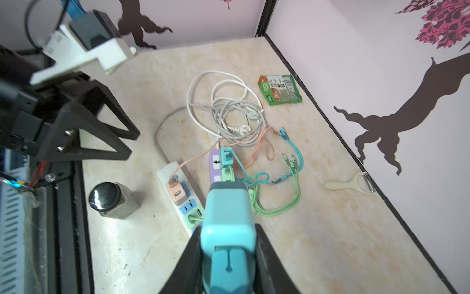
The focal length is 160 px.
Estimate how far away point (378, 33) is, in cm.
42.9
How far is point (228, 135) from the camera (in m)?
0.44
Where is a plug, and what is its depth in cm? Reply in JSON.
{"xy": [227, 156], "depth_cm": 36.0}
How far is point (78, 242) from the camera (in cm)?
32.0
